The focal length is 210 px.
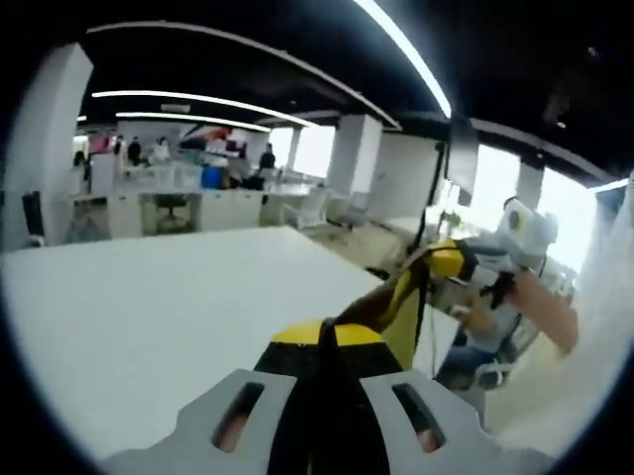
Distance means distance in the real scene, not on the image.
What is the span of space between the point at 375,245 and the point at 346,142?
2.406 meters

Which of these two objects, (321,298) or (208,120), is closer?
(321,298)

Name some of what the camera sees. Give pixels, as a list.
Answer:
- yellow garment (414, 297)
- white table (149, 307)

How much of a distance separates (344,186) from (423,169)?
6.481 feet

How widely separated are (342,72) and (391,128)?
2503 mm

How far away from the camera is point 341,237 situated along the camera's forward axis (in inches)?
155.07

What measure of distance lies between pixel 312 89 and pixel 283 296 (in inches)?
158.99

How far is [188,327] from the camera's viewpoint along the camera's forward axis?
0.433m

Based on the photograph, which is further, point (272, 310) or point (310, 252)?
point (310, 252)

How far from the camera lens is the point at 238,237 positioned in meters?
1.076

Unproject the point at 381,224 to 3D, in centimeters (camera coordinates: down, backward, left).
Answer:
(-21.3, -531.1, -145.5)

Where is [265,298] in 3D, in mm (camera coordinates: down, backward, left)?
(220, -657, 198)

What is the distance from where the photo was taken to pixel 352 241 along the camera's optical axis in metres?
3.865

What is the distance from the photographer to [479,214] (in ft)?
11.518

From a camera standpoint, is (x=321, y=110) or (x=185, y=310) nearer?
(x=185, y=310)

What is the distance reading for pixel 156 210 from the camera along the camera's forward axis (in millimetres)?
2424

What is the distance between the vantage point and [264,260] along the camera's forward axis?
90.5cm

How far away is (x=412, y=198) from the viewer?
4712 mm
